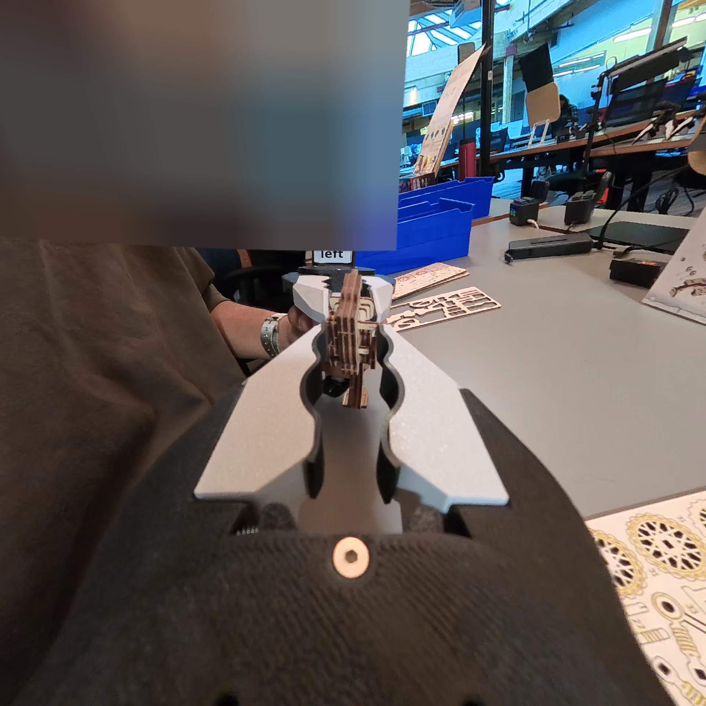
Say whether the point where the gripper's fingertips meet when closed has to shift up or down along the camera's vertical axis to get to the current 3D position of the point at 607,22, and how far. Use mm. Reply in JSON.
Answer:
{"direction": "up", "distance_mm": 5409}

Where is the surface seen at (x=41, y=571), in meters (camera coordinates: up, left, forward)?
(-0.094, 0.134, 0.127)

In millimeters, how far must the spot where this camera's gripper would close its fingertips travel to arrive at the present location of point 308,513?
158

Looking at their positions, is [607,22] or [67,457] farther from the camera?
[607,22]

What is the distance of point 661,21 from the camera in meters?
4.645

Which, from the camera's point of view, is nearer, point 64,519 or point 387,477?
point 387,477

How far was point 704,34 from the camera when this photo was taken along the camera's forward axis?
455.3 cm

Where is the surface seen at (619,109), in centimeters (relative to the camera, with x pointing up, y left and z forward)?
(204.0, -222.8, 247.7)

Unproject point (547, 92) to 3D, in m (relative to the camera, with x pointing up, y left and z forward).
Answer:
(1.878, -1.399, 2.132)

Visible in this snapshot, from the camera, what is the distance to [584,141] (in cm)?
188.7

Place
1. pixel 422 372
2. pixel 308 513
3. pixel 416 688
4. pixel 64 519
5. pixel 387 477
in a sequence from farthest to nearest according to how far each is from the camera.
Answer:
pixel 308 513 → pixel 64 519 → pixel 422 372 → pixel 387 477 → pixel 416 688

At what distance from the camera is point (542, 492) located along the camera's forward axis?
2.52 inches

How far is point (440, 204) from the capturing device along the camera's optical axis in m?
0.772

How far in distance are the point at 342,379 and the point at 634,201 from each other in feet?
8.755

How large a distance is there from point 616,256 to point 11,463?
2.328ft

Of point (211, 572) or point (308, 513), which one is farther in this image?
point (308, 513)

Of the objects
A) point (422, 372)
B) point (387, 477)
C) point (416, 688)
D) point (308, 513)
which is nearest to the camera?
point (416, 688)

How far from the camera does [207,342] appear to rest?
30.7cm

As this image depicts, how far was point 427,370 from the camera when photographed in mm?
102

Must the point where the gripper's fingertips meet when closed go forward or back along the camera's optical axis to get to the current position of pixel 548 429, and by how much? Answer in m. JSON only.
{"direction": "forward", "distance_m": 0.090}

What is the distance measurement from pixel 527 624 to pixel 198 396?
0.930 ft

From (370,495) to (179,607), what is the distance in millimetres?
201

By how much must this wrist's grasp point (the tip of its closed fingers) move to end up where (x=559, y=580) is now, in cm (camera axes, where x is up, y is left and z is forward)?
(-5.3, -3.5, -10.2)

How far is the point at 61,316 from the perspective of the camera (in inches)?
6.51

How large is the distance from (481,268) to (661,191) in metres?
2.483

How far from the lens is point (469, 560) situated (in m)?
0.050

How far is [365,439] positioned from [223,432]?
8.37 inches
